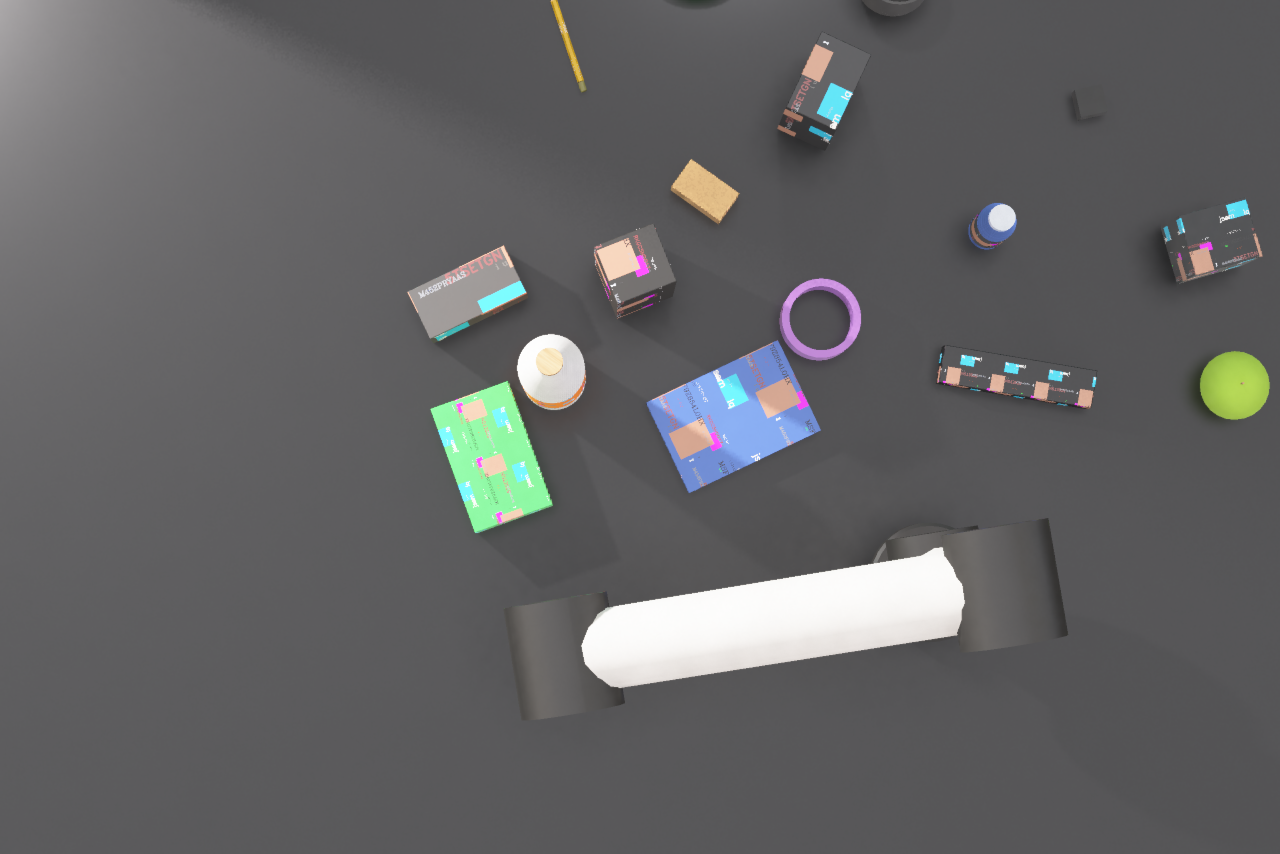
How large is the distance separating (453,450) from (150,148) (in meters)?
0.520

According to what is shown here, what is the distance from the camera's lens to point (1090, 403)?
11.469ft

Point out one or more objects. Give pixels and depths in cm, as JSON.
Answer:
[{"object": "bottle", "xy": [552, 372], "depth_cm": 322.6}, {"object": "box", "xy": [1211, 240], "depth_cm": 342.9}]

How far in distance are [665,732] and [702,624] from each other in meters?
0.578

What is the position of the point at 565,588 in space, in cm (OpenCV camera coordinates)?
(-8.9, 19.2, 351.6)

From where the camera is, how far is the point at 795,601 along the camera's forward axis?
2934 mm

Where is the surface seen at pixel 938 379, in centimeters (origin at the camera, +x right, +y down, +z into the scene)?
(35.4, -5.6, 350.6)

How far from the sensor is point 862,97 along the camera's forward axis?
3547 mm

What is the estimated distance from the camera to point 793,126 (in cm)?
347.6

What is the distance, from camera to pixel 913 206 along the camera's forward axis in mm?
3542

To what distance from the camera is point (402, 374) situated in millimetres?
3525

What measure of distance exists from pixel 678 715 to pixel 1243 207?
0.891 metres

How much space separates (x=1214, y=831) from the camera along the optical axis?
3.512m

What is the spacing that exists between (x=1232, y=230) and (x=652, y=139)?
27.25 inches

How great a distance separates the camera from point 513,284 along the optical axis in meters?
3.461
